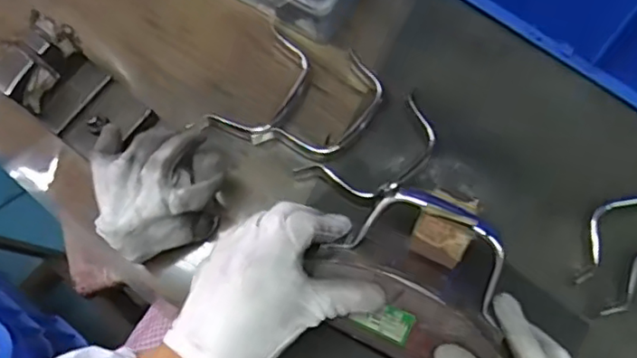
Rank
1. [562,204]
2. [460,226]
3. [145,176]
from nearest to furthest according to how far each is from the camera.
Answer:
[460,226] → [145,176] → [562,204]

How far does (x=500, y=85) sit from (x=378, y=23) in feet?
0.377

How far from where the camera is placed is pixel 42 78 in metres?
0.446

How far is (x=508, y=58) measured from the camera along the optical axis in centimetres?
49.8

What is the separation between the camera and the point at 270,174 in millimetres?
474

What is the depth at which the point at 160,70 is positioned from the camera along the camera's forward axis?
0.502m

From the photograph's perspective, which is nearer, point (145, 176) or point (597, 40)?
point (145, 176)

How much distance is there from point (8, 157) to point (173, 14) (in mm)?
187

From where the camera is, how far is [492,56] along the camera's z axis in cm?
50.1

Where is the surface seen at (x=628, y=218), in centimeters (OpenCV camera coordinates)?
(23.0, 2.9, 44.6)

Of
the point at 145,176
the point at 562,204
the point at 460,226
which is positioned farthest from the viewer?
the point at 562,204

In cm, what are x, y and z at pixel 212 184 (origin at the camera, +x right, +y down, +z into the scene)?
(-7.3, 0.4, 41.5)

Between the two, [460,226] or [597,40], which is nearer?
[460,226]

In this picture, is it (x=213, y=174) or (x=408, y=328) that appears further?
(x=213, y=174)

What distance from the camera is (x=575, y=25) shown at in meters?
0.474

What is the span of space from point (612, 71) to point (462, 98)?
0.375 feet

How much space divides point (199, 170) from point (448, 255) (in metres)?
0.180

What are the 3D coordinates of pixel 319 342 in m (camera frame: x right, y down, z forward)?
(0.001, 0.109, 0.404)

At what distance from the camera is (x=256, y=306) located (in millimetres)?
347

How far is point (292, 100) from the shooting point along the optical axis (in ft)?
1.594

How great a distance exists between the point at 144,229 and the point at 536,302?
0.287 metres

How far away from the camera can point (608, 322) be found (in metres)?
0.428

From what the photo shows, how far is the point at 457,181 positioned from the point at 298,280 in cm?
17.0
